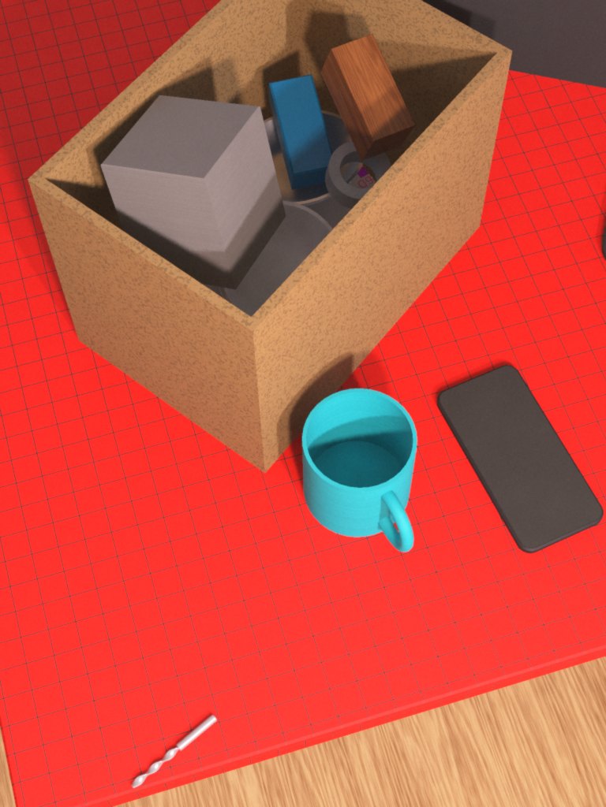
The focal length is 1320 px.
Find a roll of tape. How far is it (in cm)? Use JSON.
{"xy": [340, 184], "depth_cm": 101.0}
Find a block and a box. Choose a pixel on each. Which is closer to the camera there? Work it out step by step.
Block: pixel (301, 130), depth ~ 104.1 cm
Box: pixel (198, 187), depth ~ 88.6 cm
Comparison: 88.6 < 104.1
Closer: box
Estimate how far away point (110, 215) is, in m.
1.016
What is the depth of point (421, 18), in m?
0.986
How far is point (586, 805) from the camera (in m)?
1.638
